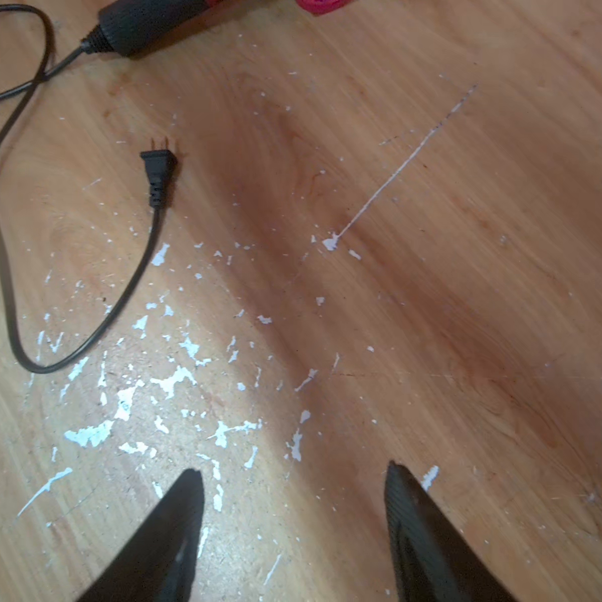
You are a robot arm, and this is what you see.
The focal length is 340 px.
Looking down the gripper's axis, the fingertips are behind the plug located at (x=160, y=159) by 0.233 m.
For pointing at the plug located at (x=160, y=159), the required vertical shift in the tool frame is up.
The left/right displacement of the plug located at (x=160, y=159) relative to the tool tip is 0.115 m left.
